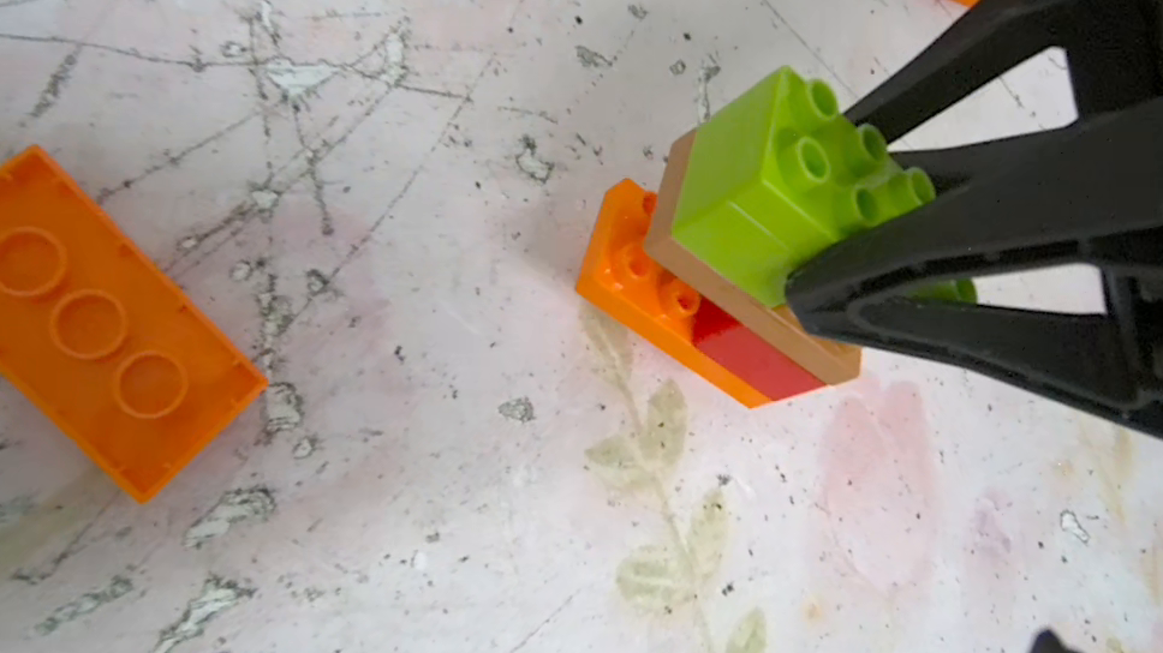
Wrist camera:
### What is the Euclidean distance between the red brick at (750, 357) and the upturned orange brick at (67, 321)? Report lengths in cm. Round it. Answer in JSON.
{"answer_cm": 15}

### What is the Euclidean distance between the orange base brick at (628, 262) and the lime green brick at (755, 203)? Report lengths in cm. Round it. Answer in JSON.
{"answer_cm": 5}

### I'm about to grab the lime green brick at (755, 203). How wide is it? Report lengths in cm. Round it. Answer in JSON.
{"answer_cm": 4}

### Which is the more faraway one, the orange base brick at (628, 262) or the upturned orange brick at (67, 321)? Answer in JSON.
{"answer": "orange base brick"}

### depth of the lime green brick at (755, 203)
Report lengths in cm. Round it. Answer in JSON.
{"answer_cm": 16}

